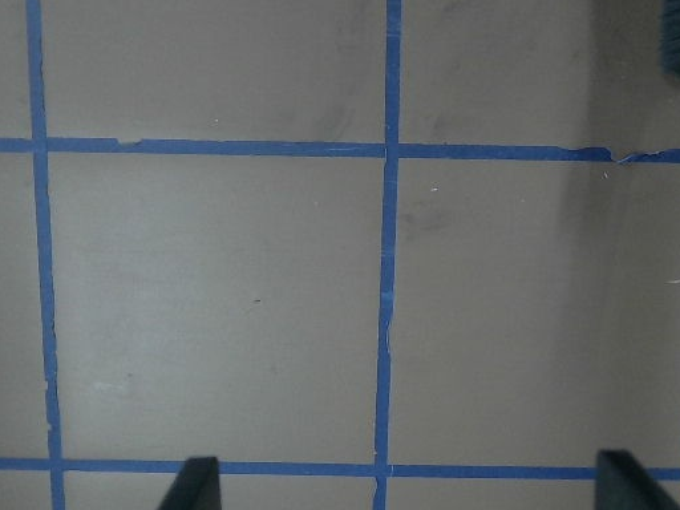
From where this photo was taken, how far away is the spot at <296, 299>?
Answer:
44.9 centimetres
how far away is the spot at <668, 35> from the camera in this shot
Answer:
40.4 centimetres
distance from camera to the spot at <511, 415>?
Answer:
45.9 centimetres
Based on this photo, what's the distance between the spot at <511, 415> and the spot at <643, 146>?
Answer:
21.6 centimetres
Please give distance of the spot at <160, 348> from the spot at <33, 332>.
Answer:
9.3 centimetres
